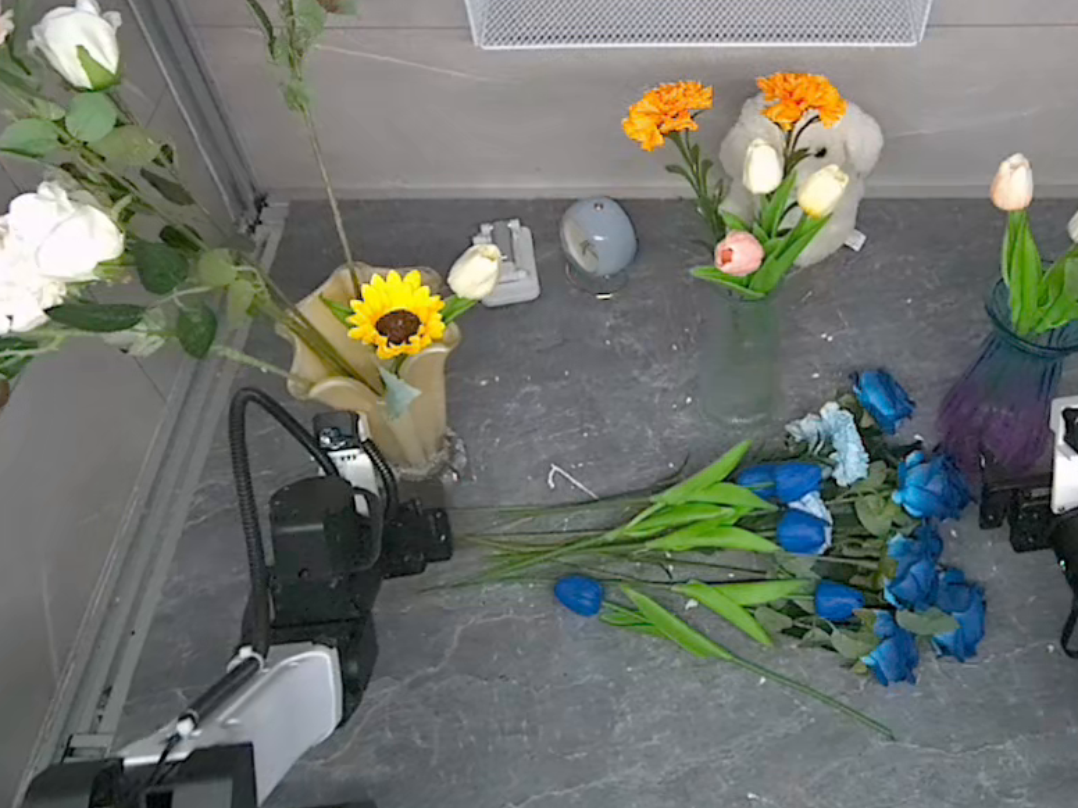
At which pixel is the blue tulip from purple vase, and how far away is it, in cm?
(713, 518), 87.8 cm
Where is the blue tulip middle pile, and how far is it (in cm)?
(834, 600), 86.5 cm
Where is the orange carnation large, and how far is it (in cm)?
(789, 97), 82.9 cm
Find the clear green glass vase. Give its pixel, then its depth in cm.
(743, 335), 94.2 cm
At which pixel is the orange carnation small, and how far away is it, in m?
(671, 108), 0.809 m
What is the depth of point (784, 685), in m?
0.864
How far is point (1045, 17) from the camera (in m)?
1.078
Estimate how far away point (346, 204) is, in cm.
123.4
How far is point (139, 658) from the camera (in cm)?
88.4
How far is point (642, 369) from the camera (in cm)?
107.1
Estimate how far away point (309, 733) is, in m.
0.601
